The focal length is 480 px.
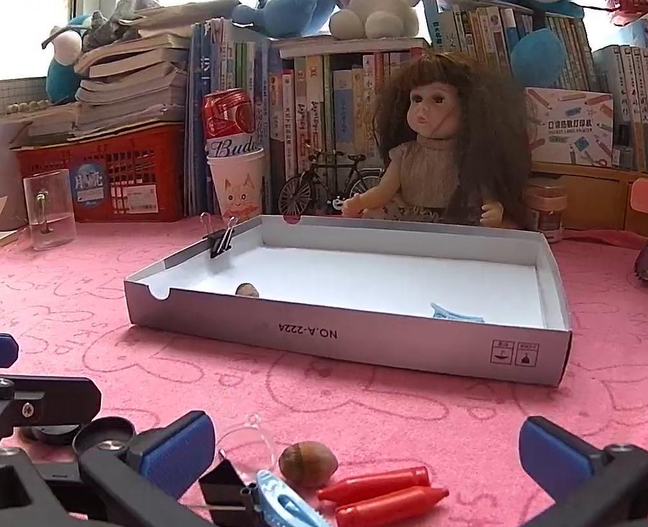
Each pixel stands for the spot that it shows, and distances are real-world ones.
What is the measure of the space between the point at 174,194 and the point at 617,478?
71.2cm

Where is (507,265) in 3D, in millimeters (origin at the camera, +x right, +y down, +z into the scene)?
(174, 1, 439)

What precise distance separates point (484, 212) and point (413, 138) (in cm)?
13.9

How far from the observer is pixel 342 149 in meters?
0.67

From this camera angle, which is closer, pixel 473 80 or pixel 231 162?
pixel 473 80

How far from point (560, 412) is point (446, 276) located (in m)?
0.21

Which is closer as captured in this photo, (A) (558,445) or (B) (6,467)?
(B) (6,467)

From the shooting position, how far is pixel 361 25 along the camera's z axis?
63.4 cm

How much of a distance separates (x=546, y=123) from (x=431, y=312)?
350 millimetres

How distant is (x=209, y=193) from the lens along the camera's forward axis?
0.70m

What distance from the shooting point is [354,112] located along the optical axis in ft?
2.16

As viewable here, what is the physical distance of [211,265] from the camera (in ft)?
1.44

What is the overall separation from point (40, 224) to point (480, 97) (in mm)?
578

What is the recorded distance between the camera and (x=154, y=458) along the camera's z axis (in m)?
0.09

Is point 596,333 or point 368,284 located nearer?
point 596,333

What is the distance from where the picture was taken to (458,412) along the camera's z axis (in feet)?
0.75

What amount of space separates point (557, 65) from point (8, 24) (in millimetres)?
981

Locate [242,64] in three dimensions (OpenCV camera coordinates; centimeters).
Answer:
(-12.3, -29.1, 65.9)

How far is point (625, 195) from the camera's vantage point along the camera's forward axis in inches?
20.42

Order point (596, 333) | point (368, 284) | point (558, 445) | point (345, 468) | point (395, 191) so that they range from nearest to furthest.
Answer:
point (558, 445) → point (345, 468) → point (596, 333) → point (368, 284) → point (395, 191)

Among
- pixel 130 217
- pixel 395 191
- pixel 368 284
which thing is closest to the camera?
pixel 368 284

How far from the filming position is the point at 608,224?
21.06 inches

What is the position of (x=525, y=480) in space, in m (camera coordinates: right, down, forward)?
(0.085, 0.092, 0.178)
